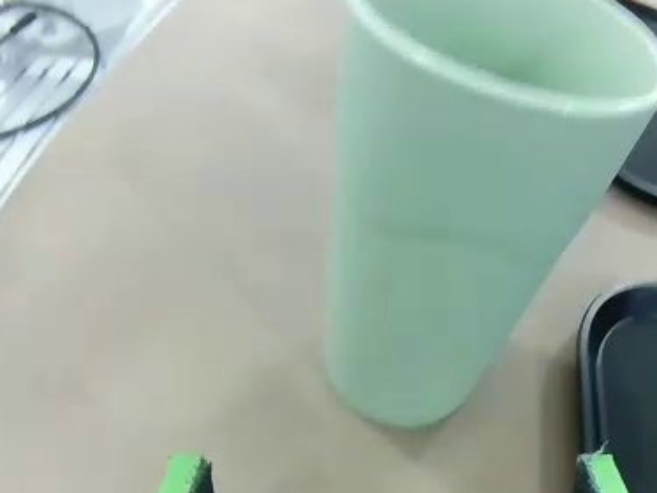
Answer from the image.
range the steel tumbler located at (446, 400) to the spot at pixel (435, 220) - not visible
